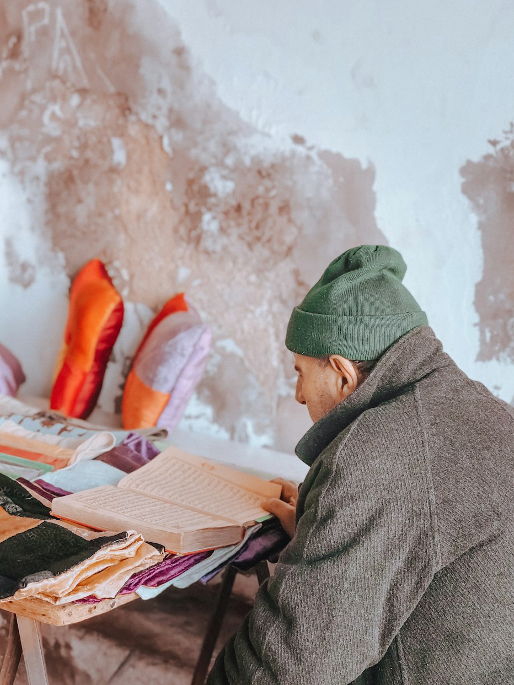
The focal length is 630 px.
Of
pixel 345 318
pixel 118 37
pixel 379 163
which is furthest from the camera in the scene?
pixel 118 37

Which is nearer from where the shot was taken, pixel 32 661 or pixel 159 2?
pixel 32 661

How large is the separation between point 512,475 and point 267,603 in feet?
1.49

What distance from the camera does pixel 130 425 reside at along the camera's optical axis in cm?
248

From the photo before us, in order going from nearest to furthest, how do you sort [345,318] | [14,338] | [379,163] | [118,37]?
[345,318] → [379,163] → [118,37] → [14,338]

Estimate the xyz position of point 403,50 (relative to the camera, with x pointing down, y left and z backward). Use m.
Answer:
(-0.96, -0.48, -2.08)

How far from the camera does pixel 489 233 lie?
2.05 metres

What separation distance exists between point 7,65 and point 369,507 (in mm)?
2711

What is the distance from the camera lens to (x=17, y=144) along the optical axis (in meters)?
2.87

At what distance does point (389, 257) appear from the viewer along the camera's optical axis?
49.3 inches

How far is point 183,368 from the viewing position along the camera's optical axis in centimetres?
240

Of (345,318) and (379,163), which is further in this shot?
(379,163)

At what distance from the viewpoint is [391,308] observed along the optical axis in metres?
1.16

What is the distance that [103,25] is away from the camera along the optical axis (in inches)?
103

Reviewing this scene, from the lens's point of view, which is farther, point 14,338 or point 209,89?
point 14,338

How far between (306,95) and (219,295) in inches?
32.4

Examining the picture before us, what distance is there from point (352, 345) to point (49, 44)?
7.56 feet

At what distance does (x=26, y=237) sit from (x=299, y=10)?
1.57m

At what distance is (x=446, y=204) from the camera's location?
2.10 m

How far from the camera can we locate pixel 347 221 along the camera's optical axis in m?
2.28

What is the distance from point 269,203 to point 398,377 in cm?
141

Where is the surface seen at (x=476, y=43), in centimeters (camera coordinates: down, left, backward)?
(-93, -69, -197)

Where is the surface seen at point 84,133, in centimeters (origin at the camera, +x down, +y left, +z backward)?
(-90, 74, -274)
